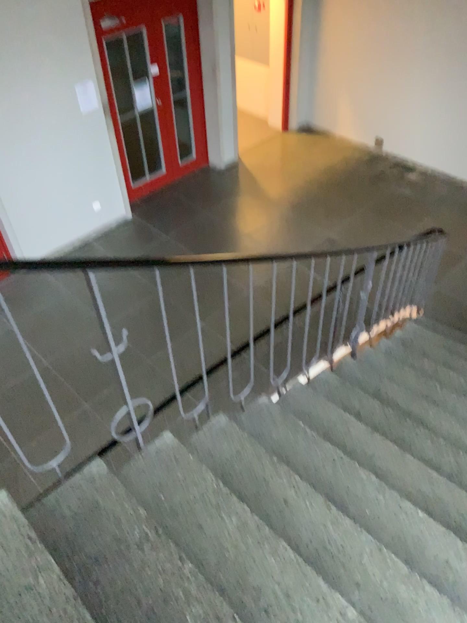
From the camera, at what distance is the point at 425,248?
4199mm

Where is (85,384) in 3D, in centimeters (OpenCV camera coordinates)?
(-130, 70, 457)

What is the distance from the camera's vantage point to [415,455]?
261cm

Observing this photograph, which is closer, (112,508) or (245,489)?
(112,508)

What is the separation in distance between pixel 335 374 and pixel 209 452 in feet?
4.08

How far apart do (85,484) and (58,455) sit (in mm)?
2610

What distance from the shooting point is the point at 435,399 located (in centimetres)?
328

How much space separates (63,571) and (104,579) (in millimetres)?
149

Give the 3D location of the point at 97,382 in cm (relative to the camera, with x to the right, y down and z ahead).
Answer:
(-121, 69, 463)

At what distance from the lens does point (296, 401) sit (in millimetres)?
2791

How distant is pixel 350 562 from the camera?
185cm

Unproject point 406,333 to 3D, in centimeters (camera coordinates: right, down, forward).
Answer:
(143, 24, 427)

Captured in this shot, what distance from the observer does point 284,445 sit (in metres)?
2.37

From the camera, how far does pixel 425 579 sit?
192 cm

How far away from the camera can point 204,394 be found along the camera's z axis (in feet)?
7.41

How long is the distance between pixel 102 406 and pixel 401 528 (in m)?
2.98

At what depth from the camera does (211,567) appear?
1.67 metres

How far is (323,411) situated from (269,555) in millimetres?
1109

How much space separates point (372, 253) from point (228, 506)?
1.93 m
